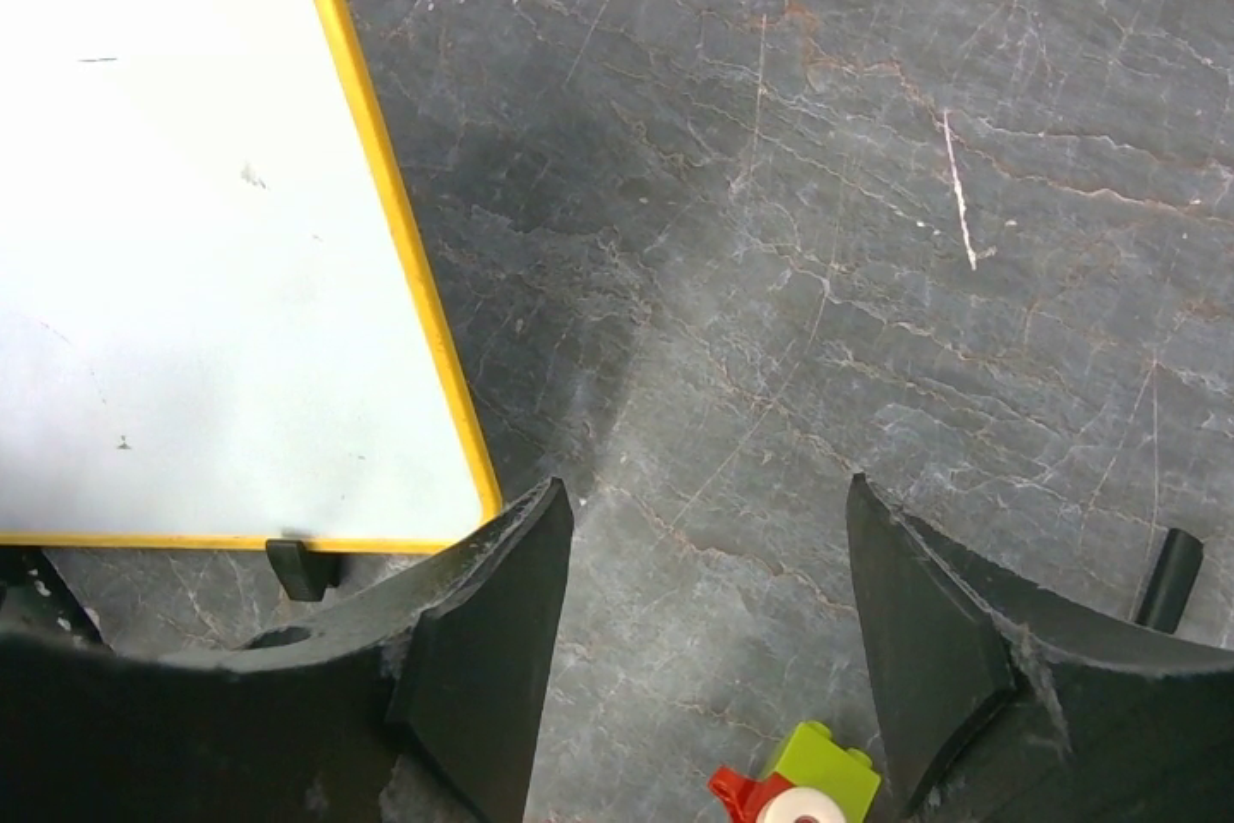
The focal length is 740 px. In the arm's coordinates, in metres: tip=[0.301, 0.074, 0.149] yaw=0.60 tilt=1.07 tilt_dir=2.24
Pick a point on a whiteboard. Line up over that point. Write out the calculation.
Whiteboard: at (232, 403)
Going straight down, the gripper lands at: (755, 521)
Offset right in the image ~ -0.182 m
Offset up in the image ~ 0.040 m
Image right, in the arm's axes = (cos(yaw), sin(yaw)) = (cos(0.60), sin(0.60)) = (0.825, 0.565)
Image up, in the arm's axes = (-sin(yaw), cos(yaw)) = (-0.565, 0.825)
Move = offset right * image right + offset up * image up = -0.182 * (0.825, 0.565) + 0.040 * (-0.565, 0.825) = (-0.173, -0.070) m
New position = tip + move = (0.301, 0.074) + (-0.173, -0.070) = (0.128, 0.004) m
Length of the move = sqrt((-0.173)**2 + (-0.070)**2) = 0.187 m
Lined up before the move (within 0.02 m)? 0.187 >= 0.02, so no
